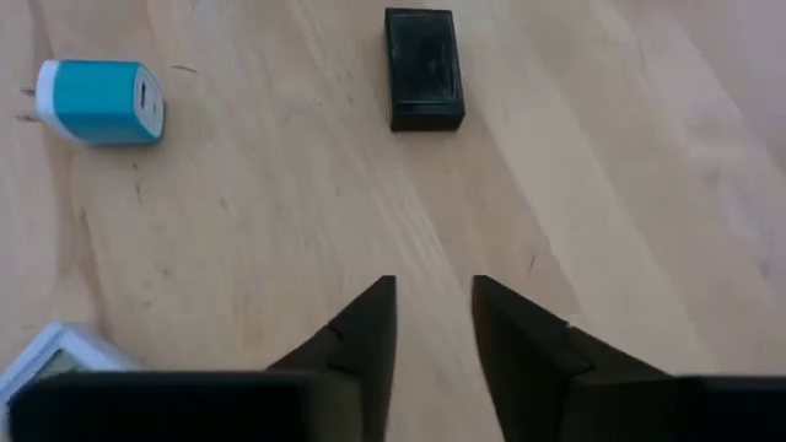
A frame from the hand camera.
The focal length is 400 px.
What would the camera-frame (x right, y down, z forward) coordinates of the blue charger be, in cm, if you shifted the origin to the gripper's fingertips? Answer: (-12.5, -6.6, 4.6)
